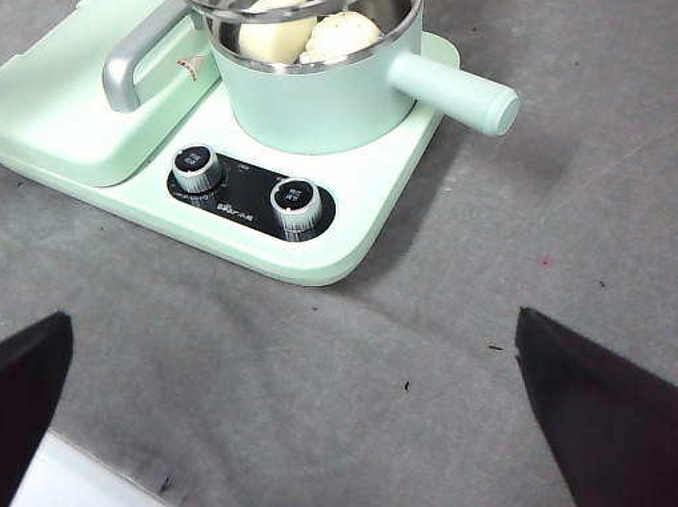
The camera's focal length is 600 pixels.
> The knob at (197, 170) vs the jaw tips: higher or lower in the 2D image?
Higher.
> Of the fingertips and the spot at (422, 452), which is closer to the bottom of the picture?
The spot at (422, 452).
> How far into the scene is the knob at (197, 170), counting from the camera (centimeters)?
Around 42.6 centimeters.
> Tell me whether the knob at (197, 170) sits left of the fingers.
Yes.
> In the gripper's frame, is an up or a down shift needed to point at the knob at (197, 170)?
Down.
